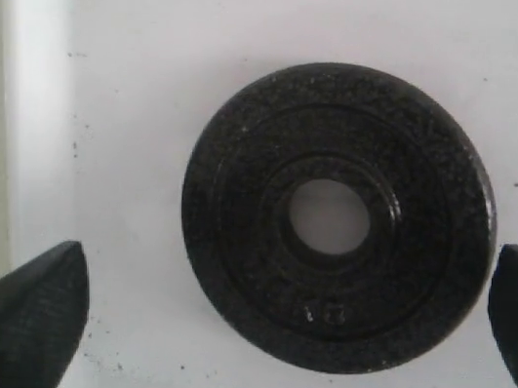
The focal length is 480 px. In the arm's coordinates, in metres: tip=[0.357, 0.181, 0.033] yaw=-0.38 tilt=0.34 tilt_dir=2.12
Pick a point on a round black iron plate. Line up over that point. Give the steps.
Round black iron plate: pixel (362, 310)
Where the gripper would land: (318, 239)
Offset right in the image ≈ 0.015 m
Offset up in the image ≈ -0.016 m
Image right, in the arm's axes = (cos(yaw), sin(yaw)) = (cos(-0.38), sin(-0.38)) = (0.929, -0.371)
Image up, in the arm's axes = (-sin(yaw), cos(yaw)) = (0.371, 0.929)
Move = offset right · image right + offset up · image up = 0.015 · (0.929, -0.371) + (-0.016) · (0.371, 0.929) = (0.008, -0.020) m
Target = tip + move = (0.357, 0.181) + (0.008, -0.020) = (0.365, 0.161) m
Distance to move = √(0.008² + (-0.020)²) = 0.022 m
Lined up to begin with (within 0.02 m)? 0.022 ≥ 0.02, so no
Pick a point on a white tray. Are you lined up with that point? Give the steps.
White tray: pixel (137, 31)
Where the gripper would land: (318, 239)
Offset right in the image ≈ -0.063 m
Offset up in the image ≈ 0.062 m
Image right, in the arm's axes = (cos(yaw), sin(yaw)) = (cos(-0.38), sin(-0.38)) = (0.929, -0.371)
Image up, in the arm's axes = (-sin(yaw), cos(yaw)) = (0.371, 0.929)
Move = offset right · image right + offset up · image up = -0.063 · (0.929, -0.371) + 0.062 · (0.371, 0.929) = (-0.036, 0.081) m
Target = tip + move = (0.357, 0.181) + (-0.036, 0.081) = (0.321, 0.262) m
Distance to move = √((-0.036)² + 0.081²) = 0.089 m
Lined up (within 0.02 m)? 0.089 ≥ 0.02, so no
